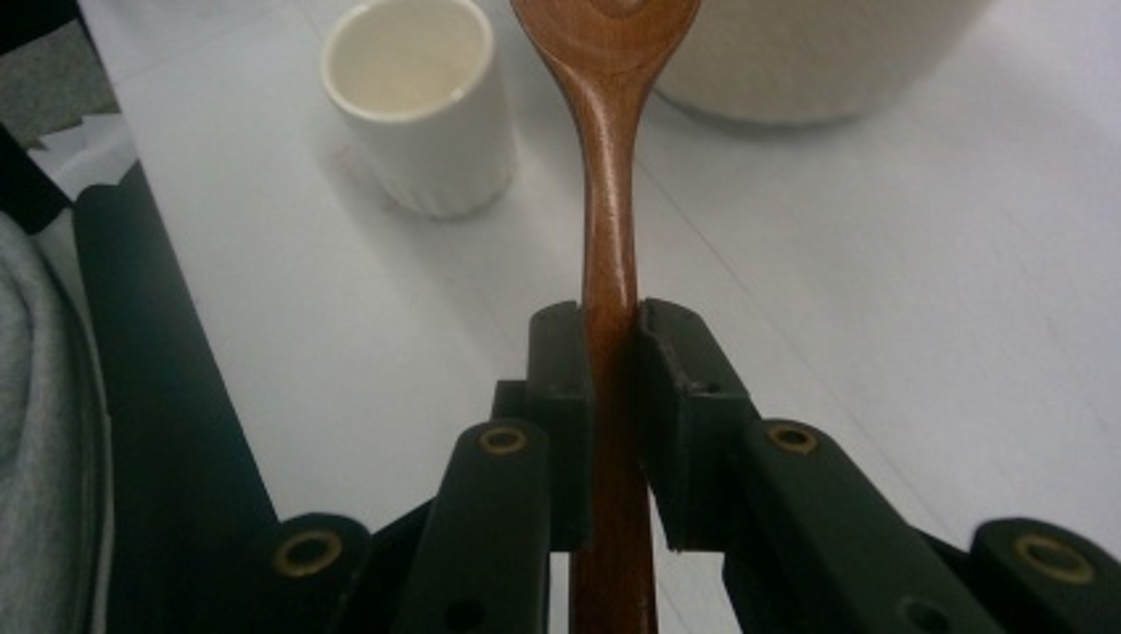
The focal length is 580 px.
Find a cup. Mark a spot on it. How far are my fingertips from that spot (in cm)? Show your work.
Where the fingertips would meet: pixel (604, 349), depth ≈ 11.2 cm
Cup: pixel (411, 59), depth ≈ 23.3 cm
Forward = object depth - fingertip depth = 23.3 - 11.2 = 12.1 cm
Right of the fingertips ≈ -6.9 cm
Down from the fingertips ≈ -11.1 cm
Total distance = √(forward² + right² + down²) = √(12.1² + (-6.9)² + (-11.1)²) = 17.8 cm
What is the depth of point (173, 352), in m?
0.300
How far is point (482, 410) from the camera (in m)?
0.223
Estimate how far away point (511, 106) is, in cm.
27.6
